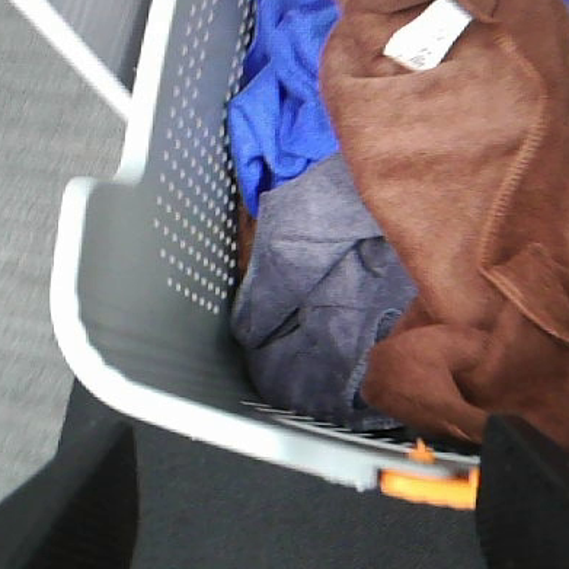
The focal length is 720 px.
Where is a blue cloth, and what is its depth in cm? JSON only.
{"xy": [280, 122], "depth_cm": 37.9}
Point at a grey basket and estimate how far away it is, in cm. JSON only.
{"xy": [143, 283], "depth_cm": 29.4}
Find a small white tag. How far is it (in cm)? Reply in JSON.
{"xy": [425, 40], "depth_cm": 31.4}
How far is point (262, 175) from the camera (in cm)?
38.4
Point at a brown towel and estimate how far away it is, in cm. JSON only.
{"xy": [486, 163], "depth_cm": 31.7}
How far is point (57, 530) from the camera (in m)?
0.085
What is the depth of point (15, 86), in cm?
144.5
